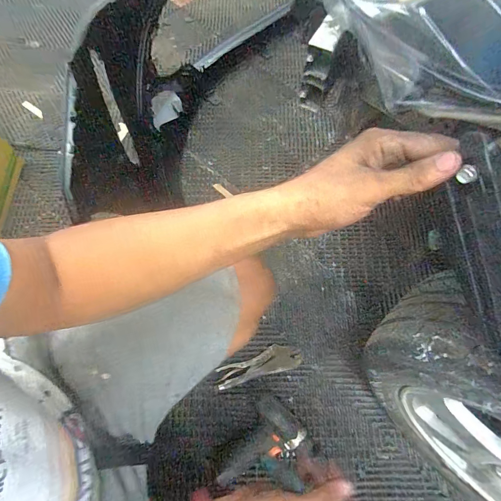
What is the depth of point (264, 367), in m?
0.767
